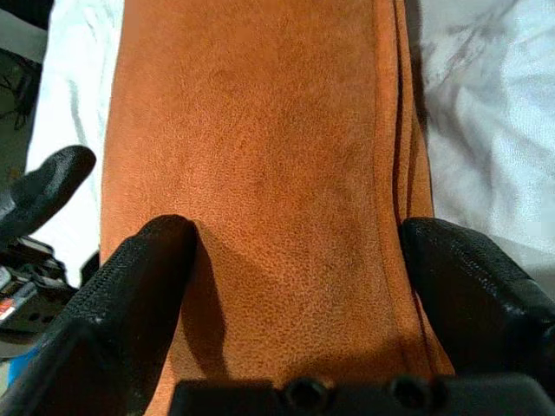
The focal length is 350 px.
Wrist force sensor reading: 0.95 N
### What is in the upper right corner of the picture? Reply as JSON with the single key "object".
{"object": "white fabric"}

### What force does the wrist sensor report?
The wrist sensor reports a force of 0.95 N.

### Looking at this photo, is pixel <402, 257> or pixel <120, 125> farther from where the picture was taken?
pixel <120, 125>

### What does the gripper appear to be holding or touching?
It appears to be touching a folded orange-brown piece of soft, suede-like material.

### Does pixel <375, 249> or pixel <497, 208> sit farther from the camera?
pixel <497, 208>

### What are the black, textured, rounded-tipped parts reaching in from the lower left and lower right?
gripper fingers

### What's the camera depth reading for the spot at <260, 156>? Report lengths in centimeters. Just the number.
10.4

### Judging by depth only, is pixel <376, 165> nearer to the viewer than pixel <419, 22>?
yes

